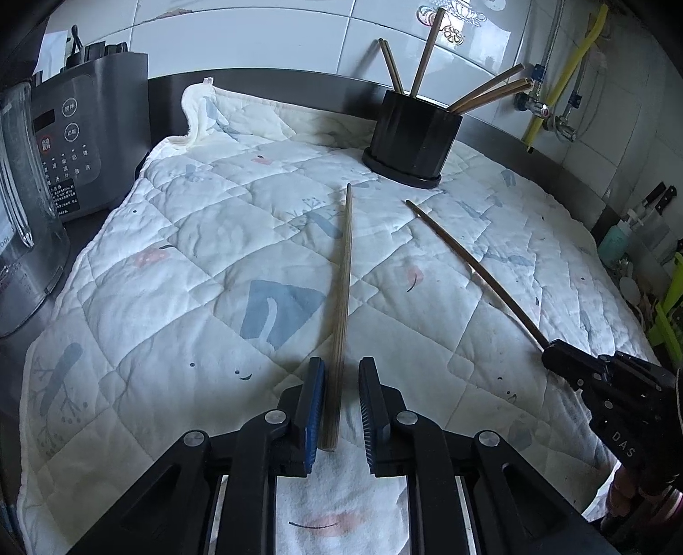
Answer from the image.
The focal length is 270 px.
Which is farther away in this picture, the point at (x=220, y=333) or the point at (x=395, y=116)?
The point at (x=395, y=116) lies farther out.
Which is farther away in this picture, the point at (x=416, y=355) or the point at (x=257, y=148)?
The point at (x=257, y=148) lies farther out.
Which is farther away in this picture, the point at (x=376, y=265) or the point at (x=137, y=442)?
The point at (x=376, y=265) lies farther out.
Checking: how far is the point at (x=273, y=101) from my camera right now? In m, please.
Depth: 0.316 metres.
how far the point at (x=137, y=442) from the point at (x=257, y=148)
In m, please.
My estimate is 0.338 metres.
